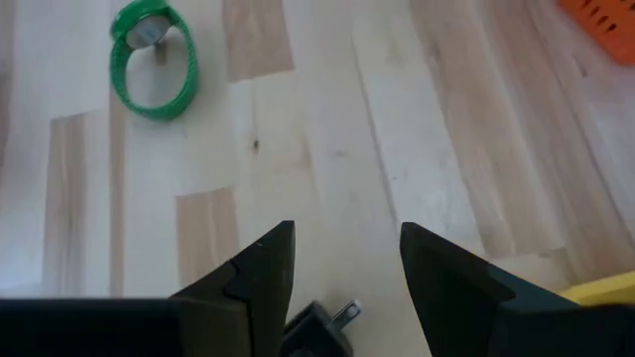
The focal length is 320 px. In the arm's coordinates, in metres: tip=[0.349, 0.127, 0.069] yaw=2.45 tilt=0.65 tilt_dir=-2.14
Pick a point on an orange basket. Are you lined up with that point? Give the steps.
Orange basket: pixel (605, 16)
Spot straight below the gripper: (349, 252)
Offset right in the image ~ 0.156 m
Offset up in the image ~ 0.137 m
Image right, in the arm's axes = (cos(yaw), sin(yaw)) = (cos(2.45), sin(2.45)) = (-0.770, 0.638)
Image up, in the arm's axes = (-sin(yaw), cos(yaw)) = (-0.638, -0.770)
Move = offset right * image right + offset up * image up = 0.156 * (-0.770, 0.638) + 0.137 * (-0.638, -0.770) = (-0.208, -0.006) m
Target = tip + move = (0.349, 0.127) + (-0.208, -0.006) = (0.141, 0.121) m
Distance to move = sqrt((-0.208)**2 + (-0.006)**2) = 0.208 m
Lined up (within 0.02 m)? 0.208 >= 0.02, so no
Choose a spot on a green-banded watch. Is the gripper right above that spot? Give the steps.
Green-banded watch: pixel (144, 21)
Spot straight below the gripper: (349, 252)
Offset right in the image ~ -0.128 m
Offset up in the image ~ 0.143 m
Image right, in the arm's axes = (cos(yaw), sin(yaw)) = (cos(2.45), sin(2.45)) = (-0.770, 0.638)
Image up, in the arm's axes = (-sin(yaw), cos(yaw)) = (-0.638, -0.770)
Move = offset right * image right + offset up * image up = -0.128 * (-0.770, 0.638) + 0.143 * (-0.638, -0.770) = (0.007, -0.192) m
Target = tip + move = (0.349, 0.127) + (0.007, -0.192) = (0.356, -0.065) m
Distance to move = sqrt(0.007**2 + (-0.192)**2) = 0.192 m
Lined up (within 0.02 m)? 0.192 >= 0.02, so no
